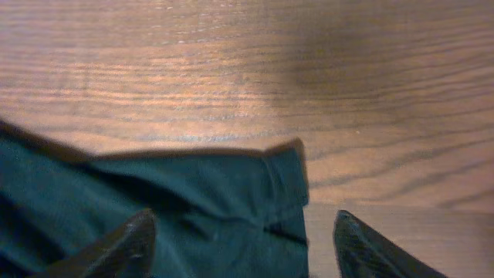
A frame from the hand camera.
**Is the fingertip distance to the fabric at (225, 200) shorter than 19cm?
1) No
2) Yes**
2)

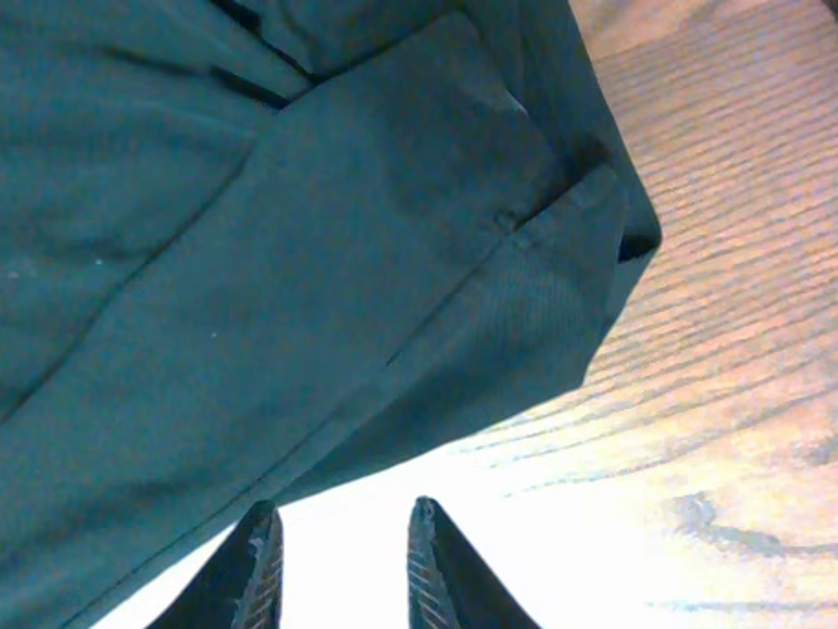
**Is the fingertip distance to the black garment at (200, 246) shorter than 10cm?
1) No
2) Yes**
1)

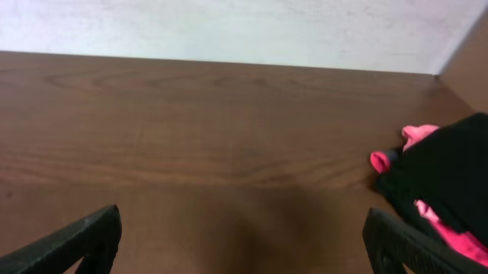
**Is the fingertip distance to the black garment at (439, 170) shorter than 20cm?
1) No
2) Yes**
1)

